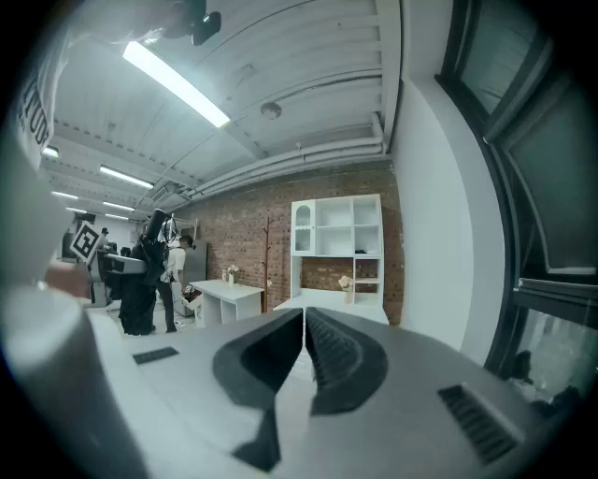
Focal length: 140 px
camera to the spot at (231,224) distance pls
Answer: approximately 2.56 m
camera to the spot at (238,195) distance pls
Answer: approximately 2.60 m
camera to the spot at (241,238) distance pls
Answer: approximately 2.42 m
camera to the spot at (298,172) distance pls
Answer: approximately 2.15 m
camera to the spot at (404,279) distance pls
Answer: approximately 1.45 m
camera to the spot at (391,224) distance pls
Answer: approximately 1.58 m
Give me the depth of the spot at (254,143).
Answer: approximately 1.94 m
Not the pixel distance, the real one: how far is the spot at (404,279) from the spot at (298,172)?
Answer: approximately 2.15 m
